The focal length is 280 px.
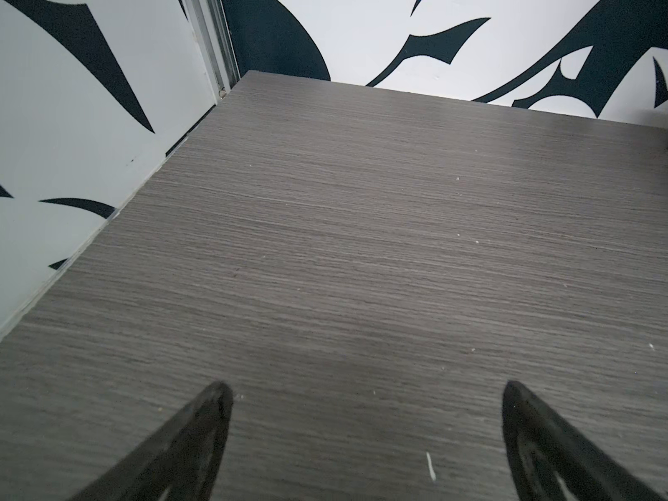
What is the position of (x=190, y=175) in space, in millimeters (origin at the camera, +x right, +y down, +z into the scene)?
(-128, -64, 267)

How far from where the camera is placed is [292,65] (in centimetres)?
40.8

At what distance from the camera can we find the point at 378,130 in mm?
310

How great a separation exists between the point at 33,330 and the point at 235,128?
0.222m

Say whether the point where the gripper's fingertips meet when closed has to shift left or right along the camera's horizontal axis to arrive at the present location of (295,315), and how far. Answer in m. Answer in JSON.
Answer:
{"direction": "left", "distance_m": 0.033}

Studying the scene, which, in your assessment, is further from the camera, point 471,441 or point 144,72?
point 144,72

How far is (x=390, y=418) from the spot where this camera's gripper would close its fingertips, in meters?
0.067

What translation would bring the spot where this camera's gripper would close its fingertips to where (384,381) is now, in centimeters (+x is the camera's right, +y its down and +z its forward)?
(2.0, 2.2, 6.3)

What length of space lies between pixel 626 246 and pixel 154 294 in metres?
0.359

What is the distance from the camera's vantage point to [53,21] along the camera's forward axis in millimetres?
240

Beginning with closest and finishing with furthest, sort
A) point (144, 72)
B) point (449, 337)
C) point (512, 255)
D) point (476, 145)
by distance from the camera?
point (449, 337) → point (512, 255) → point (476, 145) → point (144, 72)

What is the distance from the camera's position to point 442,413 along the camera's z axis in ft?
0.484

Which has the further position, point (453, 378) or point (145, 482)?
point (453, 378)

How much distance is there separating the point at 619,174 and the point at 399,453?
0.335 meters

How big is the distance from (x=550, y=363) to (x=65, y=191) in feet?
1.315

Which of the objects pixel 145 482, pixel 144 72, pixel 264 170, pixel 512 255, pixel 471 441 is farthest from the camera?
pixel 144 72

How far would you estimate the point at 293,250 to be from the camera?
21.5cm

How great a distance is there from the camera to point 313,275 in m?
0.201

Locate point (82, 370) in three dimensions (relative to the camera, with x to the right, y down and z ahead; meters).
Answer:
(-0.136, 0.061, 0.172)

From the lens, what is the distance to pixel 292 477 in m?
0.137

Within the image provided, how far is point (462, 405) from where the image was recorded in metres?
0.149

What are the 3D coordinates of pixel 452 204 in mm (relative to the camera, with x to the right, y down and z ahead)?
(107, -39, 238)

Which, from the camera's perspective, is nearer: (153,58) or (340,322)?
(340,322)

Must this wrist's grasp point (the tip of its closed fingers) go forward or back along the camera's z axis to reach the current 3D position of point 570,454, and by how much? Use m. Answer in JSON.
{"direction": "back", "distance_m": 0.036}

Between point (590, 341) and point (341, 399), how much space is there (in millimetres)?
160

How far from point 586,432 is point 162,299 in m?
0.257

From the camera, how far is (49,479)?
14.4cm
